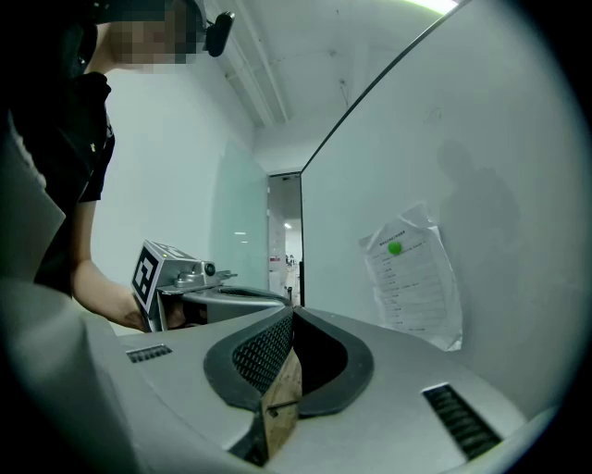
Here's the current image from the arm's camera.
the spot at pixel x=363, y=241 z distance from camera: 36.9 centimeters
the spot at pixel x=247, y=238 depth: 143.1 centimeters
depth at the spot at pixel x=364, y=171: 37.0 centimeters
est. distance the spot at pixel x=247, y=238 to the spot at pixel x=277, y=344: 144.2 centimeters
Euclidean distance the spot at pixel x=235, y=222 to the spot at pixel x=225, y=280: 55.7 centimeters
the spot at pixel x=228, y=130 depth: 137.6 centimeters
